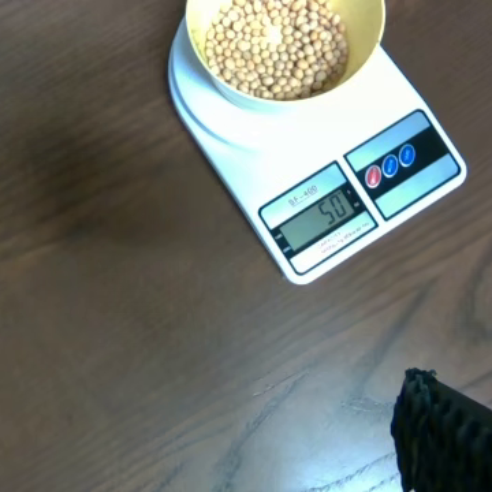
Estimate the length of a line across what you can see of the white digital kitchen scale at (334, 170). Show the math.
Actual span ≈ 15.1 cm
Opposite edges: (217, 171), (389, 59)
Span in the image = √((389 − 217)² + (171 − 59)²) = 205 px
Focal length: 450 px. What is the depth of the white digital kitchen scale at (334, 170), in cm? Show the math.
Distance from the camera = focal length × actual span ÷ span in the image = 450 × 15.1 ÷ 205 = 33.1 cm
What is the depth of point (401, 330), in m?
0.312
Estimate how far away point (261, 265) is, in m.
0.324
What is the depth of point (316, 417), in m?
0.304
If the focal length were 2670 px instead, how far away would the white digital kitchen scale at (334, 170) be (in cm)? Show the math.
Distance from the camera = focal length × actual span ÷ span in the image = 2670 × 15.1 ÷ 205 = 196.7 cm
